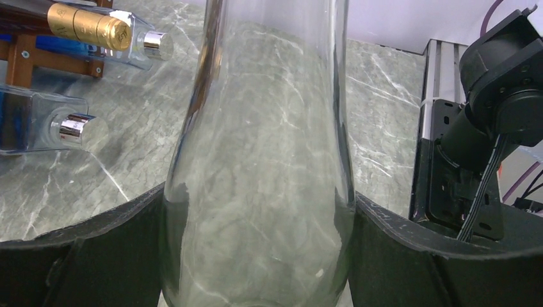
Would the gold-capped bottle at 86,25 be cut away before the middle if you cropped the photo bit by bit from its right side? Format: JSON Answer: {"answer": "no"}
If the next step is grabbing the gold-capped bottle at 86,25, which way, right or left in the camera image, should the gripper head? Format: JSON Answer: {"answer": "left"}
